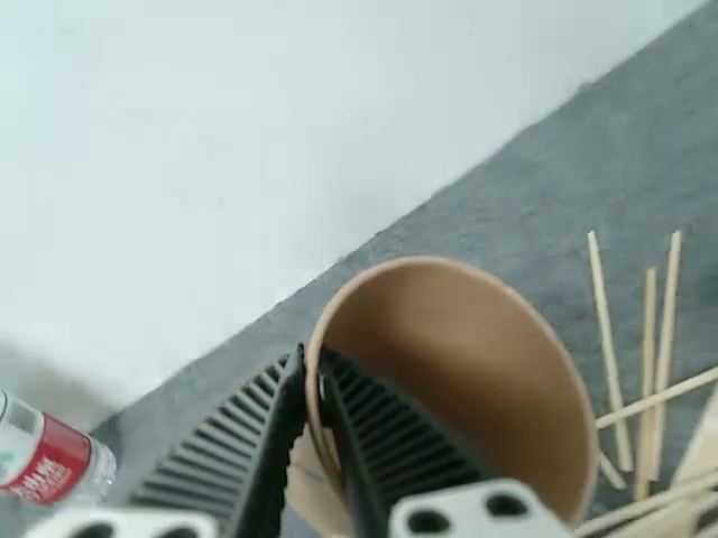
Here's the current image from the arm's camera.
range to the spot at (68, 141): 0.36 m
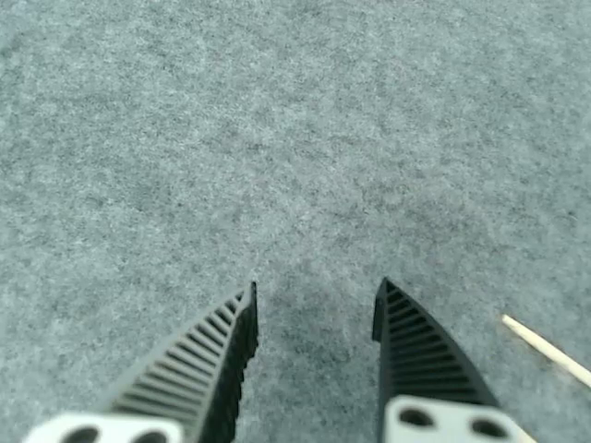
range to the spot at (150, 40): 0.20 m
